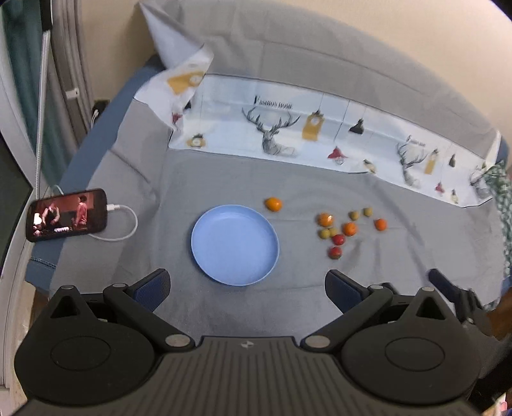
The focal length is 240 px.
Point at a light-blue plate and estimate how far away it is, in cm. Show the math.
Location: (235, 244)
Edges: (191, 245), (278, 245)
Size in the image = 278 - 191 = 87 px
True size ~ 18.8 cm
Distance = focal length * true size / size in the image = 240 * 18.8 / 87 = 51.9 cm
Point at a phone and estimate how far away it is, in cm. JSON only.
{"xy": [79, 212], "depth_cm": 29.9}
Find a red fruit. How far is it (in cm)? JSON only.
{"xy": [338, 239], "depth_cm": 56.7}
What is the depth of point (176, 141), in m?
0.63
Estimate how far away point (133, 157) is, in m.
0.40
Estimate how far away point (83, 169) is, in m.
0.35
